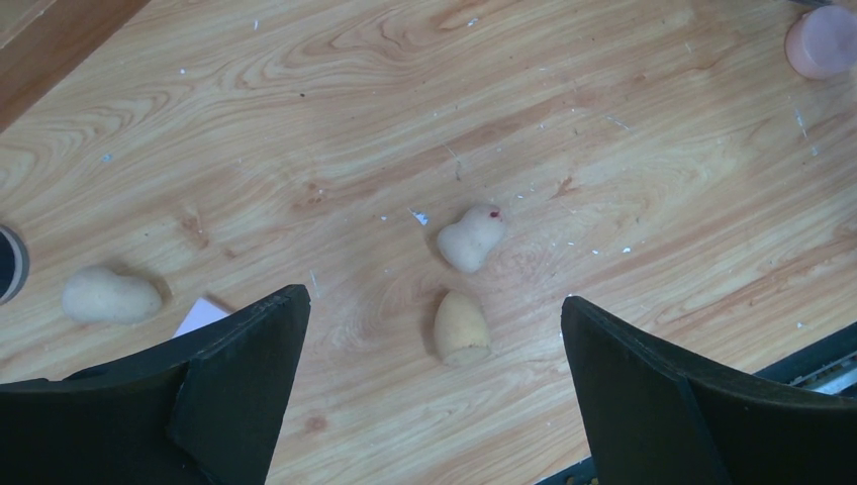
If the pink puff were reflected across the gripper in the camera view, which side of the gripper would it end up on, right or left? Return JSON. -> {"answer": "left"}
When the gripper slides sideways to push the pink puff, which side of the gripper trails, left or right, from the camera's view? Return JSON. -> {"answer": "left"}
